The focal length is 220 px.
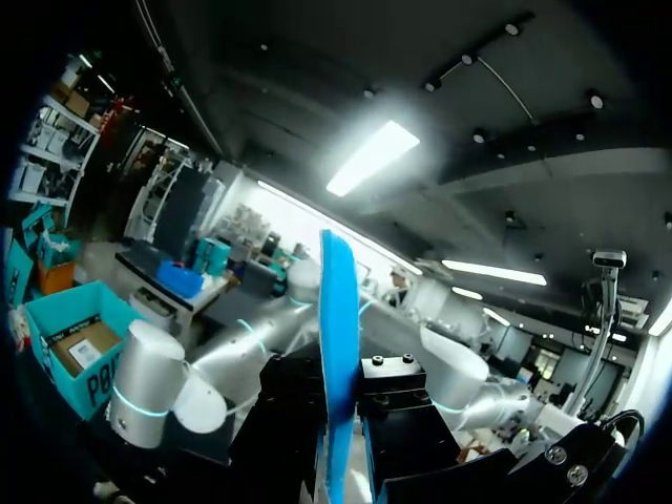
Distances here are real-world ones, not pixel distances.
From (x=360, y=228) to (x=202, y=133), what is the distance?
4848 millimetres

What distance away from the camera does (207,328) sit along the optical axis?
3.680 feet

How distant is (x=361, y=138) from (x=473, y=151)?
62.15 inches

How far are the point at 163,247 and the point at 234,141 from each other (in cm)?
449.7

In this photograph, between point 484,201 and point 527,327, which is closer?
point 484,201

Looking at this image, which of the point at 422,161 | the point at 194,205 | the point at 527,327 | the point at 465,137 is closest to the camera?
the point at 194,205

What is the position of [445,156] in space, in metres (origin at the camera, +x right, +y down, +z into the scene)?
(1.294, -1.270, 2.363)

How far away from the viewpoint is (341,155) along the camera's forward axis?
3539 mm

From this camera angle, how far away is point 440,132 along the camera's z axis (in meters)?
2.056

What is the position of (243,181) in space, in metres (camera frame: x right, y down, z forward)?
(-2.675, -2.079, 5.306)

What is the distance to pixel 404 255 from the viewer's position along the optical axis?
17.925ft

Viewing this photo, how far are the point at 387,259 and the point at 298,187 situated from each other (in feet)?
9.514

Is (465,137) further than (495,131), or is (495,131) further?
(465,137)

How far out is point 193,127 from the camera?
3.865 meters

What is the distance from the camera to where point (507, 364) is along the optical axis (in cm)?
362.6

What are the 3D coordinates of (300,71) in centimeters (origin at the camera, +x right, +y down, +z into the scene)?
(-52.8, -236.6, 204.2)

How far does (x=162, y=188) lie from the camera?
10.902 ft

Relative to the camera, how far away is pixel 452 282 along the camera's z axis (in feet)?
18.334

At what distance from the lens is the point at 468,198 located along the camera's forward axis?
286.9cm

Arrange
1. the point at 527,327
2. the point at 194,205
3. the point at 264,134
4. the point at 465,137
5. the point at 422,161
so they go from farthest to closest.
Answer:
the point at 527,327, the point at 264,134, the point at 422,161, the point at 465,137, the point at 194,205

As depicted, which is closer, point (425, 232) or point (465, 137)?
point (465, 137)

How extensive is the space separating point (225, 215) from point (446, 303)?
6.295 meters

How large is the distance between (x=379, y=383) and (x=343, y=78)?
2843 mm
